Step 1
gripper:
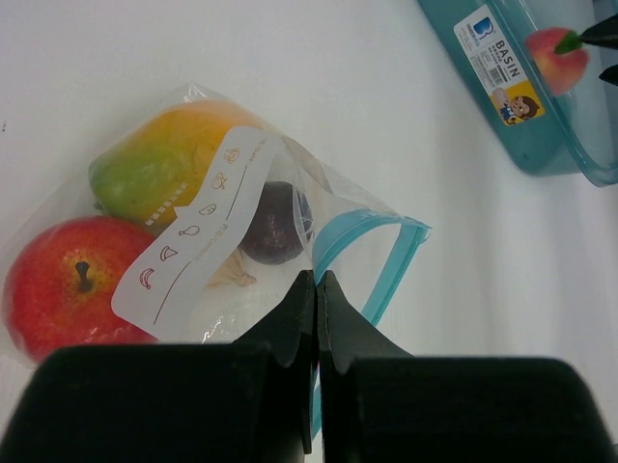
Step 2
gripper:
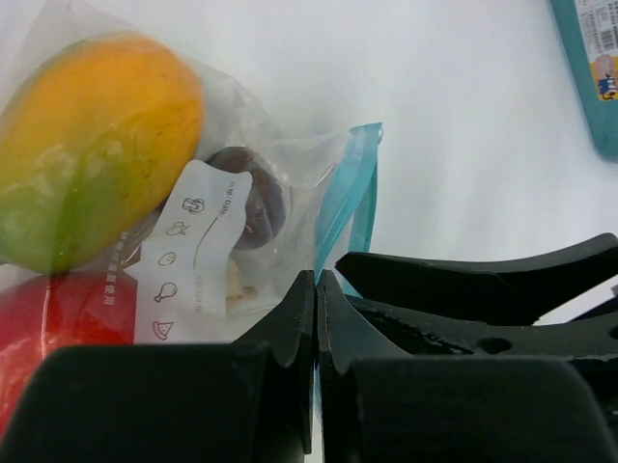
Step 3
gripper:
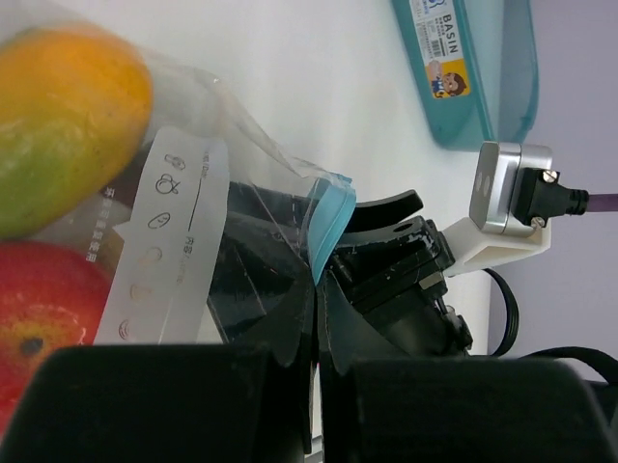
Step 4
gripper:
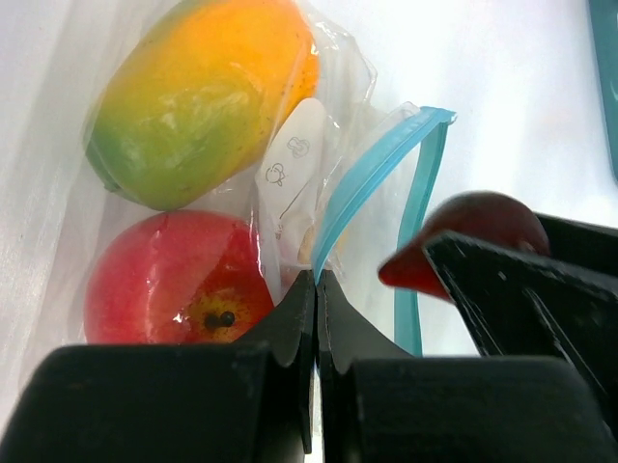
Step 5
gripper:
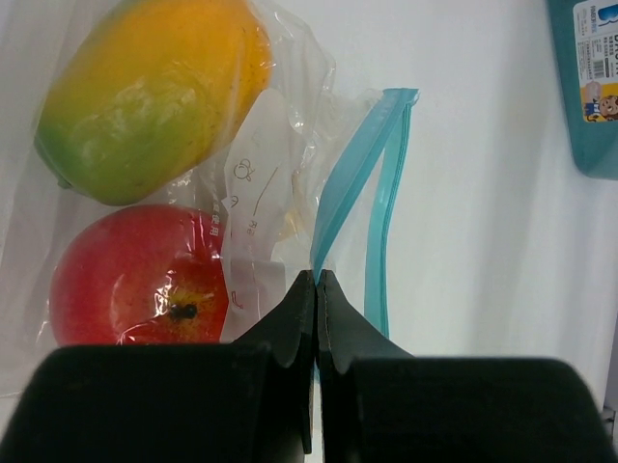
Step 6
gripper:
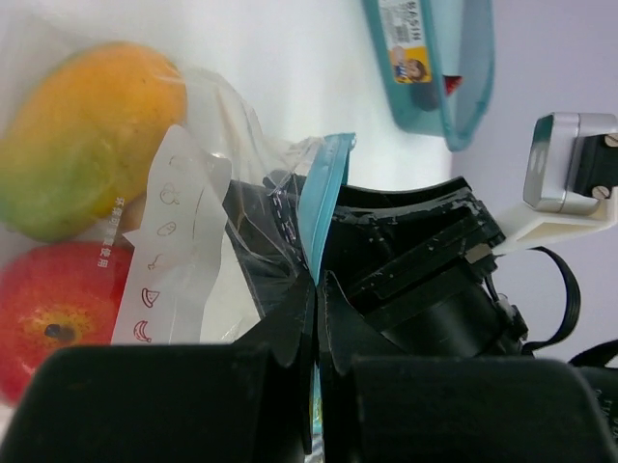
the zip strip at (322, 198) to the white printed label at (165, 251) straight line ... 8.3 cm
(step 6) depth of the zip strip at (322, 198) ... 13.6 cm
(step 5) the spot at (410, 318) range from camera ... 31.0 cm
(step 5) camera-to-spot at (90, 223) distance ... 17.0 cm
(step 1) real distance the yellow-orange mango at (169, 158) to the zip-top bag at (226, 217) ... 4.7 cm
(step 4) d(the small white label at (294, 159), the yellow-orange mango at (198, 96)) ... 4.6 cm
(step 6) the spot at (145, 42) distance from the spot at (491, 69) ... 54.9 cm
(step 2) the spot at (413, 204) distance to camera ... 28.5 cm
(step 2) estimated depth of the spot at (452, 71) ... 30.6 cm
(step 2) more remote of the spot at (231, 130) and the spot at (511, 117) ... the spot at (511, 117)
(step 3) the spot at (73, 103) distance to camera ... 16.2 cm
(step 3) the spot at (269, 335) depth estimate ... 8.4 cm
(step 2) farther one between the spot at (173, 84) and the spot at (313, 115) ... the spot at (313, 115)
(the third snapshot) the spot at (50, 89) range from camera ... 15.6 cm
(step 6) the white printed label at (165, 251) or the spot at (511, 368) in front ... the spot at (511, 368)
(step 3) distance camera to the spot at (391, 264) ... 16.0 cm
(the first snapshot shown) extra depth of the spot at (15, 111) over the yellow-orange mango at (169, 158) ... 4.4 cm
